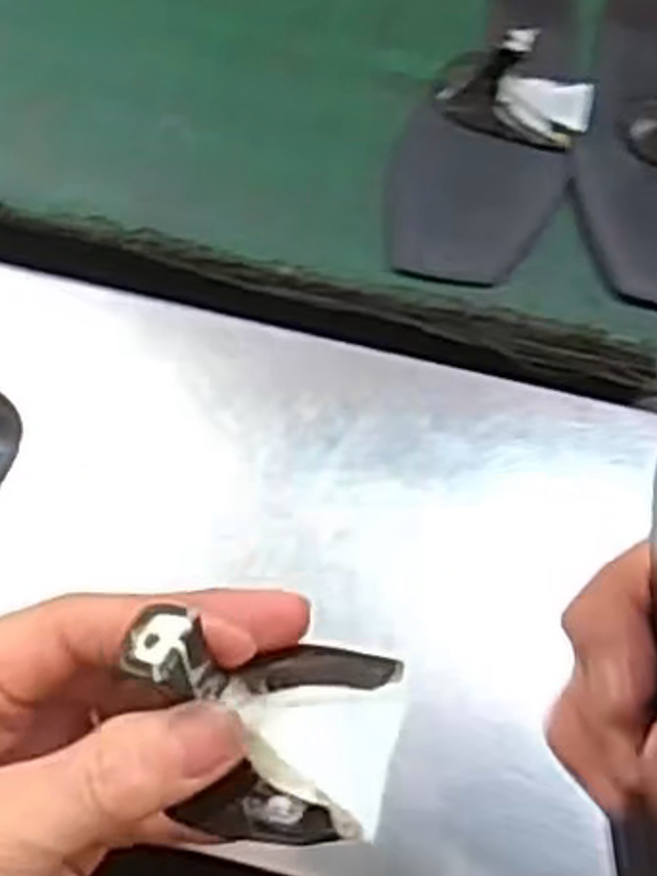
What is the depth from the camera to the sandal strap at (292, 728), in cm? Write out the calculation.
Edge pixels: (120, 667), (403, 667)
Actual size parallel to the image plane ≈ 6.2 cm
Size in the image = 403 − 120 = 283 px
Focal length ≈ 1180 px
Distance from the camera = focal length × actual size ÷ size in the image = 1180 × 6.2 ÷ 283 = 25.9 cm
